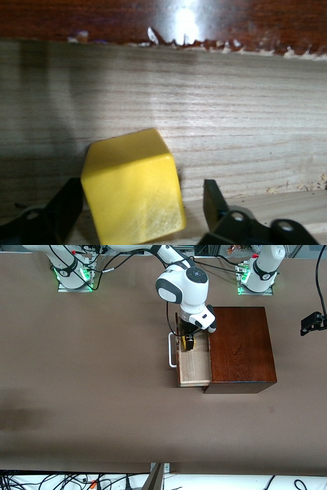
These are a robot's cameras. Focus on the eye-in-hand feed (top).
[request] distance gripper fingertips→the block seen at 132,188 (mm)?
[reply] 42 mm
